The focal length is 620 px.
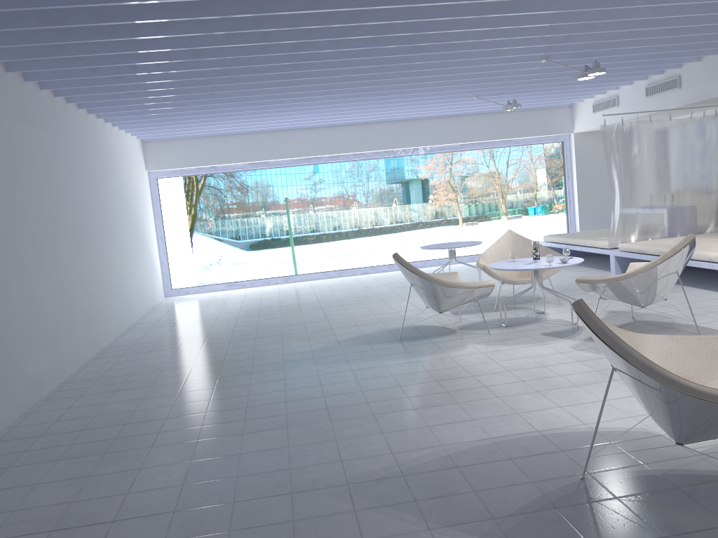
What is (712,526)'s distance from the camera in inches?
84.8

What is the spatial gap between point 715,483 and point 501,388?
59.0 inches

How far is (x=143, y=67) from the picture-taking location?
16.9 ft

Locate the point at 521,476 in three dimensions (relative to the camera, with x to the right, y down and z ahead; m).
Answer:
(0.70, 0.89, 2.67)

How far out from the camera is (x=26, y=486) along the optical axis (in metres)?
3.07

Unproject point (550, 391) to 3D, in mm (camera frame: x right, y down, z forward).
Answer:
(1139, 731, 3692)

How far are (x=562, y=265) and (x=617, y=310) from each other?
97cm

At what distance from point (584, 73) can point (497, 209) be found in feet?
20.0

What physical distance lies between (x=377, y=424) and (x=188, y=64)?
11.4ft

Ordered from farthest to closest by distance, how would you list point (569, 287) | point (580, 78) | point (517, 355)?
point (569, 287) → point (580, 78) → point (517, 355)

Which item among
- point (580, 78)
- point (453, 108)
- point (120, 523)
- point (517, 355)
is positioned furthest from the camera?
point (453, 108)

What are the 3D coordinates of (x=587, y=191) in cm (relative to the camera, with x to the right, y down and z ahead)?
(389, -132, 1061)

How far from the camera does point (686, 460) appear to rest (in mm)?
2657

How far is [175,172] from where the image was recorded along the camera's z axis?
9.79 meters

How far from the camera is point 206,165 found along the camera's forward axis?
9.72 m

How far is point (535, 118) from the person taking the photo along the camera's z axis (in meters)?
10.4

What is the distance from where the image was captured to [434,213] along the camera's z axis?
12097mm

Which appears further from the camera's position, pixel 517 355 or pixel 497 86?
pixel 497 86

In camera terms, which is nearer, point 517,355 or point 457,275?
point 517,355

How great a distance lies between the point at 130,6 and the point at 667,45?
16.6 feet

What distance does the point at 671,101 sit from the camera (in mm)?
7886

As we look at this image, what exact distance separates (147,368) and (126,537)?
9.70ft
